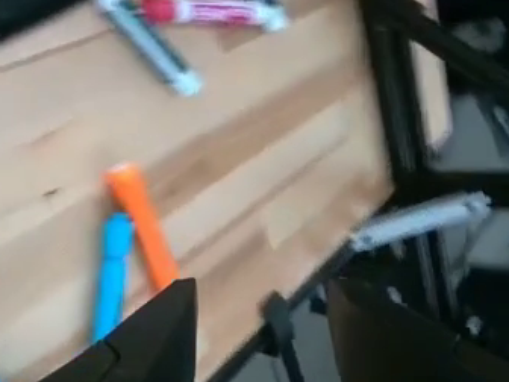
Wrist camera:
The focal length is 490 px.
(1) In pixel coordinates where y counts downward from the top row, which of the orange marker seen at x=123, y=179 or the pink marker seen at x=164, y=9 has the larger y value? Format: JSON
Solution: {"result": "the orange marker"}
(2) Does the pink marker seen at x=164, y=9 appear somewhere other than left of the photo's centre? Format: JSON
Solution: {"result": "no"}
(3) Pulling the orange marker seen at x=123, y=179 toward the side edge of the photo it's closest to: left or right? Format: JSON
Solution: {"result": "left"}
(4) If this photo were flipped top-to-bottom, on which side of centre would the pink marker seen at x=164, y=9 be: right or left? Format: JSON
Solution: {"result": "left"}
(5) After exchanging the two side halves of this picture, would the left half contain the orange marker seen at x=123, y=179? Format: JSON
Solution: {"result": "no"}
